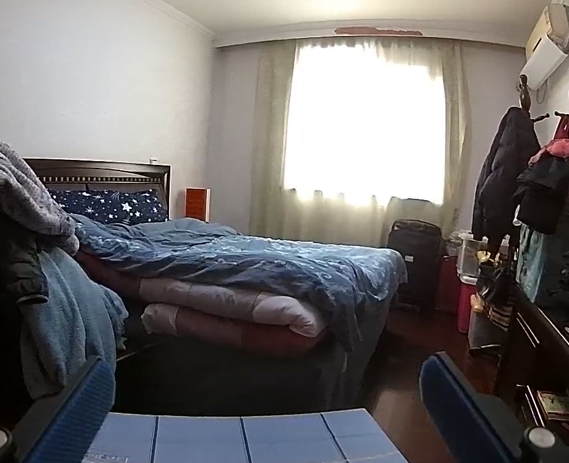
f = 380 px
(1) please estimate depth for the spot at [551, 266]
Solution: 109.9 centimetres.
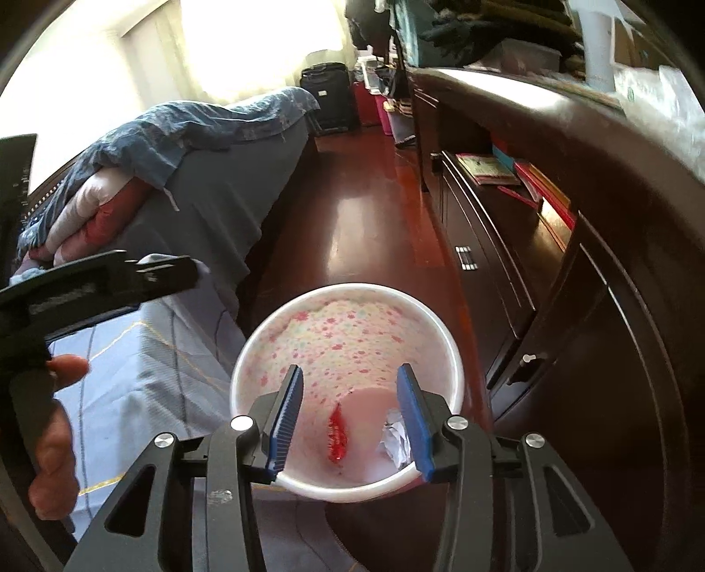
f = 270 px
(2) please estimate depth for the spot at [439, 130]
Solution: 64.0 centimetres.
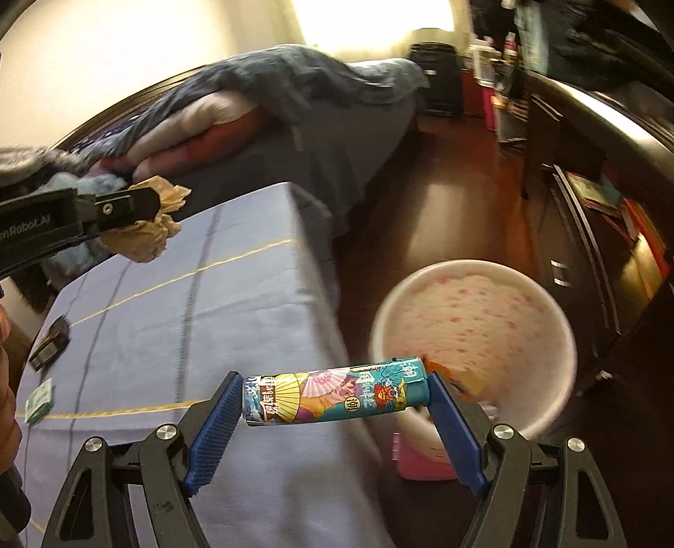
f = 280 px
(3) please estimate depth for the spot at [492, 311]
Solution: 34.4 centimetres.
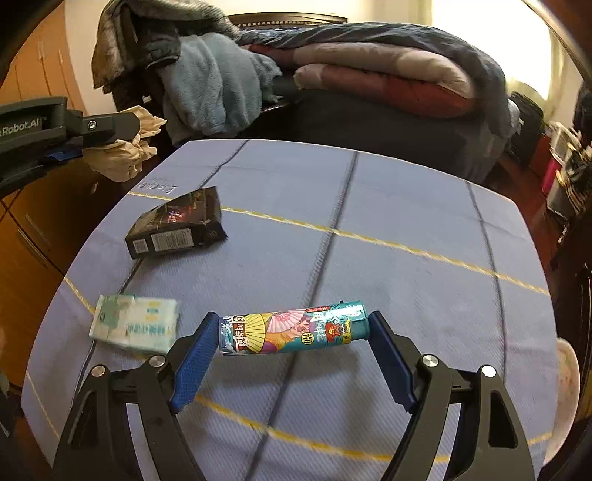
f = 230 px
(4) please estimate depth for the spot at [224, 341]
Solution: 10.5 centimetres.
